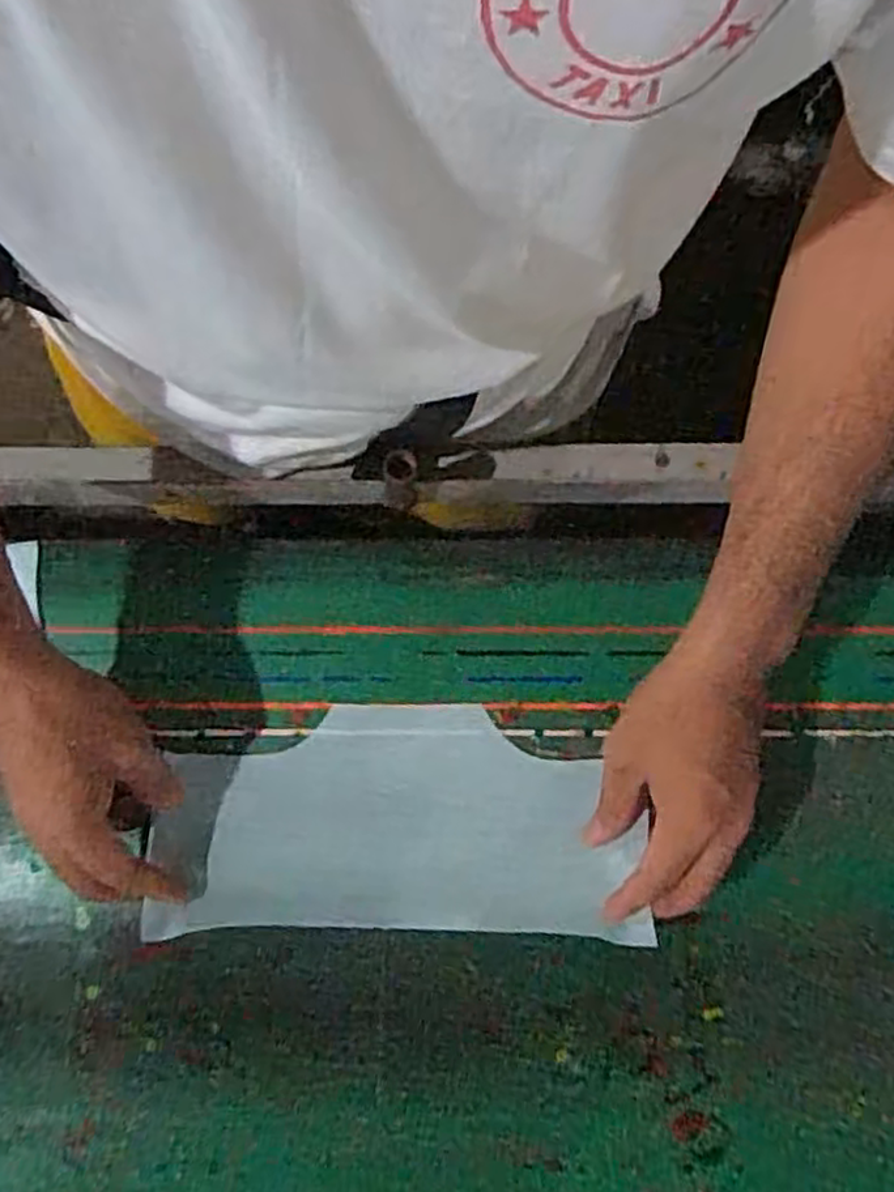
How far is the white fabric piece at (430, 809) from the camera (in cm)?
50.9
